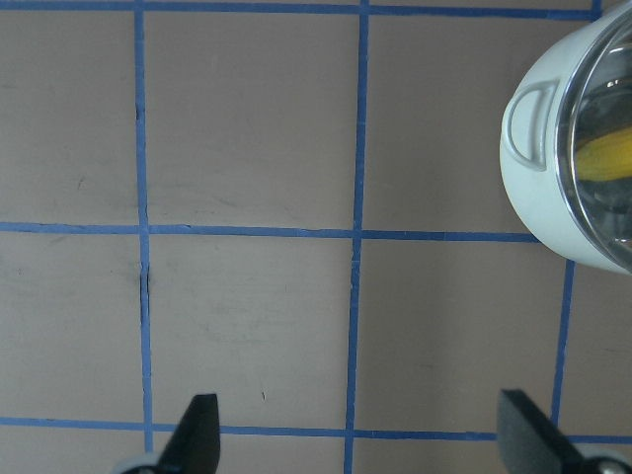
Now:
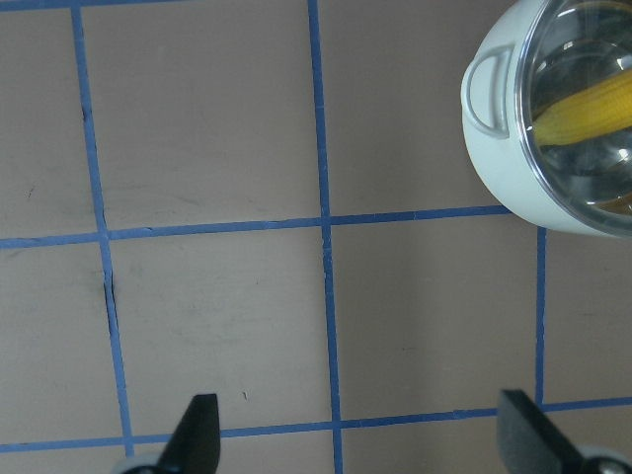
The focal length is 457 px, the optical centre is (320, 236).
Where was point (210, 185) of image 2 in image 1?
[250, 189]
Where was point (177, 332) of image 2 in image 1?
[204, 327]
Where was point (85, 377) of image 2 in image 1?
[113, 362]
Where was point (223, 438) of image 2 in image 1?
[235, 437]
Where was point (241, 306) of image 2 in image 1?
[268, 309]
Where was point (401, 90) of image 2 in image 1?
[442, 113]
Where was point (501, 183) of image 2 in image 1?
[534, 213]
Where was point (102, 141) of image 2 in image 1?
[152, 140]
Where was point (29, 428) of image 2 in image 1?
[56, 405]
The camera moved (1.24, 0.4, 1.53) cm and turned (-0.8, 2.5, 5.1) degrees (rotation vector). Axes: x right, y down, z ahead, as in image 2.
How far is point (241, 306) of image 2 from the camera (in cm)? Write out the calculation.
Match in image 1: (268, 309)
Lens distortion: small
Corrected for the turn = (268, 309) rotated by (0.8, -2.5, -5.1) degrees = (254, 308)
Parallax in x = 254 - 241 = 13 px
Pixels from centre = 254 - 320 = -66 px
Depth = (focal length * move right - pixels from centre * move ahead) / parallax = (457 * 1.24 - (-66) * 1.53) / 13 = (566.68 - (-100.98)) / 13 = 667.66 / 13 = 51.4 cm
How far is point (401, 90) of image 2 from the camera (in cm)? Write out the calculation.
Match in image 1: (442, 113)
Lens distortion: small
Corrected for the turn = (442, 113) rotated by (0.8, -2.5, -5.1) degrees = (410, 98)
Parallax in x = 410 - 401 = 9 px, too small to triangulate
Estimated depth: about 48.2 cm
